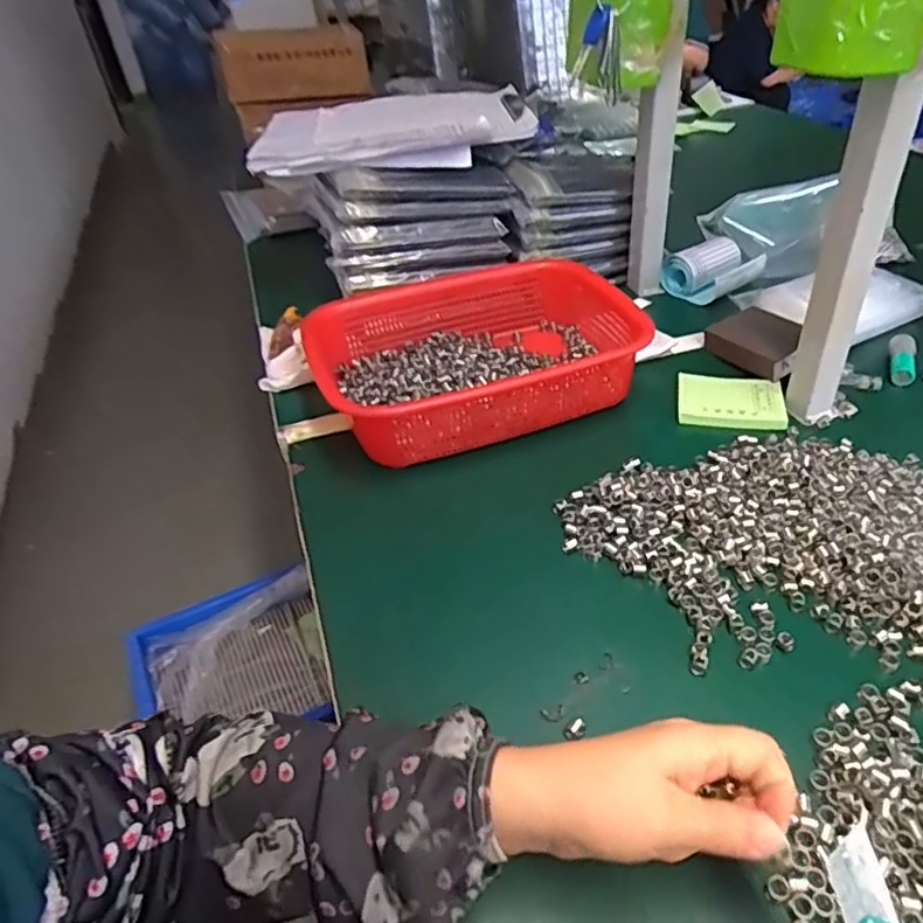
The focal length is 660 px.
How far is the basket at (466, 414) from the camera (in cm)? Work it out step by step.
Endpoints: (323, 397), (647, 316)
Real span ≈ 31.0 cm
Span in pixels = √((647 − 323)² + (397 − 316)²) = 334 px
Distance from the camera = focal length × real span ÷ span in pixels = 660 × 31.0 ÷ 334 = 61.3 cm
